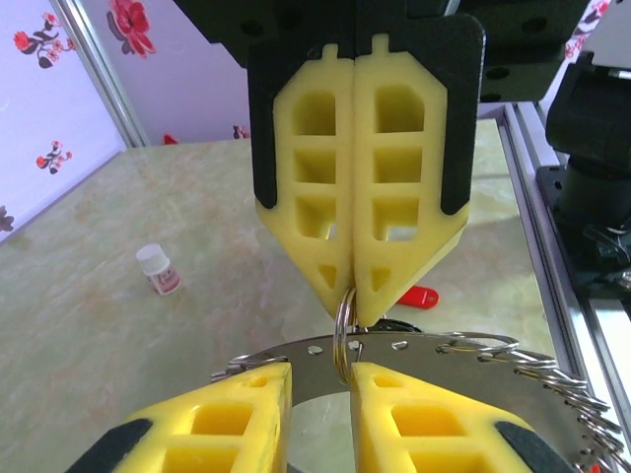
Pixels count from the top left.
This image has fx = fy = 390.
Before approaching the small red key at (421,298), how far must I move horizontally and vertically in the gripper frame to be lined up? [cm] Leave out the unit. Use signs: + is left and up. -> (-8.7, -13.9)
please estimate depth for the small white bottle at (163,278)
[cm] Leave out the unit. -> 40.2
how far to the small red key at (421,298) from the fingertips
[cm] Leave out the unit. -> 25.9
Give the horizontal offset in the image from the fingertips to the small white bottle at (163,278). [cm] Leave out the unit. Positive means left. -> 16.5
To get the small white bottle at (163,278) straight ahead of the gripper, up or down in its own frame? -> down
